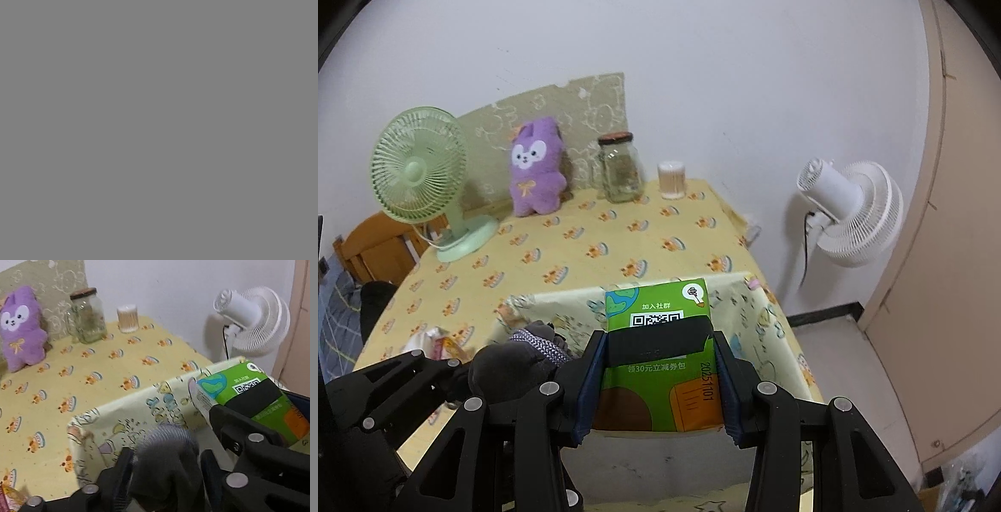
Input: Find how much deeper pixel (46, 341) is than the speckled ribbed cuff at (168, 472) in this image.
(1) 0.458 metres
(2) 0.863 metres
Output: 1
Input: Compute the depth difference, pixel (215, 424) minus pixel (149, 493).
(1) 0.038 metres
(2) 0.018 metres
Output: 1
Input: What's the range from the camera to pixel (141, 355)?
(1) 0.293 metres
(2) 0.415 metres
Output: 2
